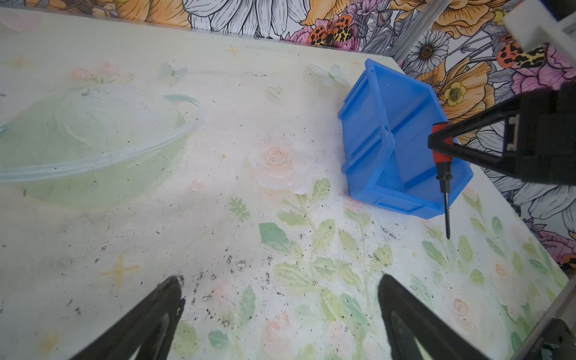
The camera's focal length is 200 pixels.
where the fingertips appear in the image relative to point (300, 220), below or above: below
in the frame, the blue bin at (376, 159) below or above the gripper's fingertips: above
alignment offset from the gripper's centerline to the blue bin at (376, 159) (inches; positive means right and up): 5, -1
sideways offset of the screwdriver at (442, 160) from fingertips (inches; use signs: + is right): 7
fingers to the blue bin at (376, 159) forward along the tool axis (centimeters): 20
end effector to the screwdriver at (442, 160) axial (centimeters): 14
